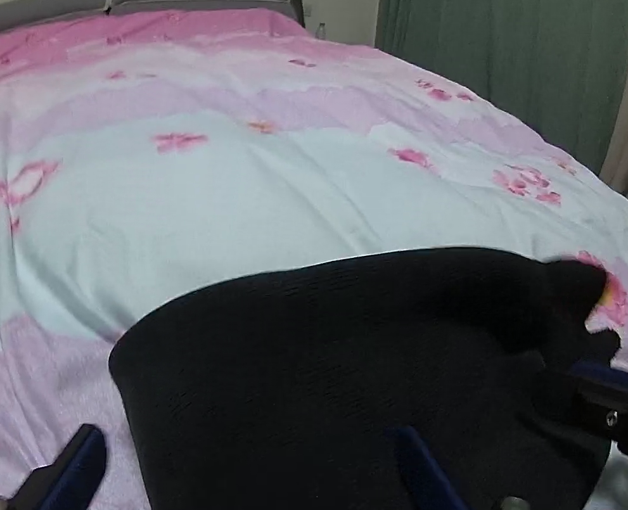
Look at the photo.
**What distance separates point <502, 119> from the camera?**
692 millimeters.

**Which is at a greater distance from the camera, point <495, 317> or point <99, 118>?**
Point <99, 118>.

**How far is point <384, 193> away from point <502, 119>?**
529 millimeters.

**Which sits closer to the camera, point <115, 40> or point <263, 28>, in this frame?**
Point <115, 40>.

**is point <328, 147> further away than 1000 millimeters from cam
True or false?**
False.

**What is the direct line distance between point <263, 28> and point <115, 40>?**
504 millimeters.

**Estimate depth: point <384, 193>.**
341 millimeters.

